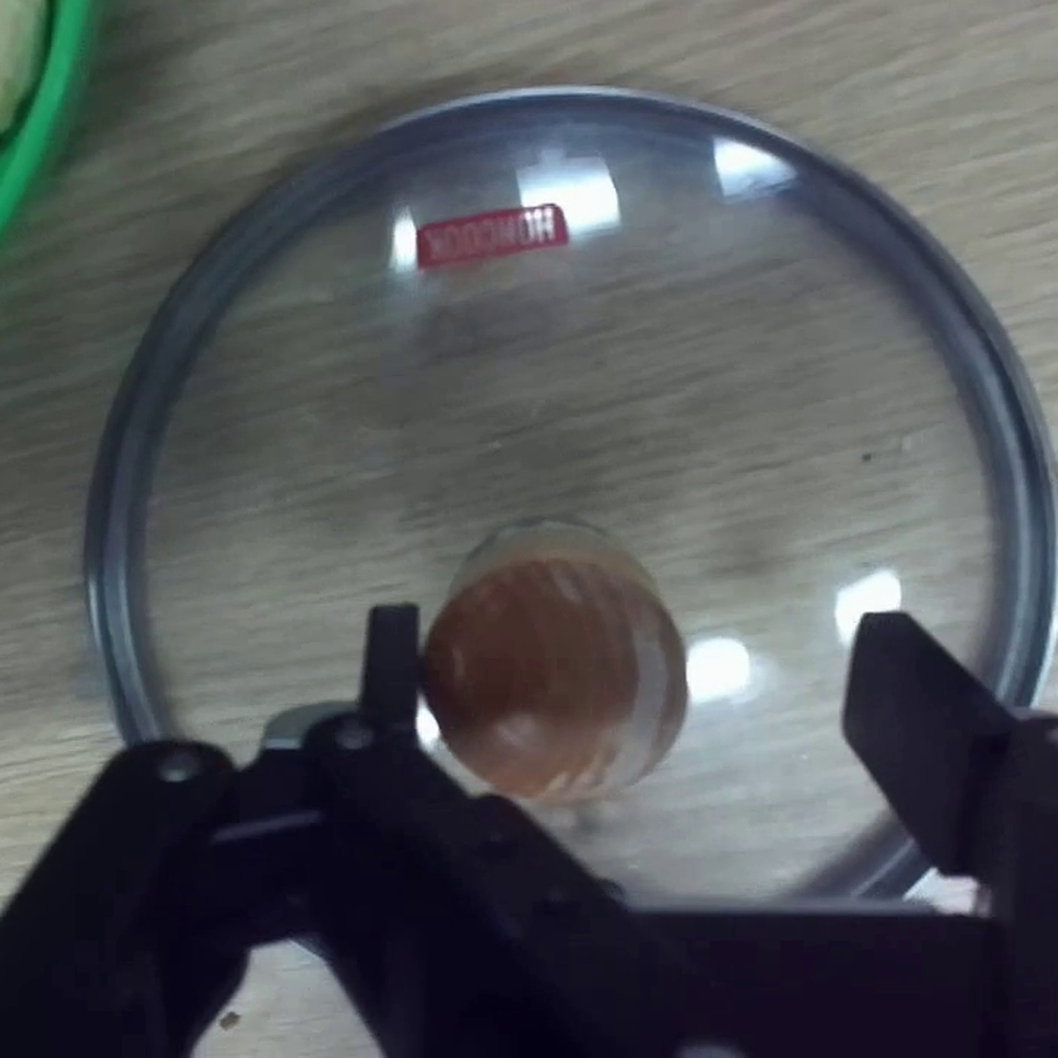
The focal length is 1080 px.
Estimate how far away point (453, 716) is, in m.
0.145
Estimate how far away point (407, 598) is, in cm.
20.8
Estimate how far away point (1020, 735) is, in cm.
12.4
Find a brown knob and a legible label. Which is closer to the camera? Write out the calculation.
Brown knob: pixel (551, 644), depth ≈ 14.2 cm
Legible label: pixel (526, 229), depth ≈ 19.3 cm
Compare the depths: 14.2 < 19.3
Answer: brown knob
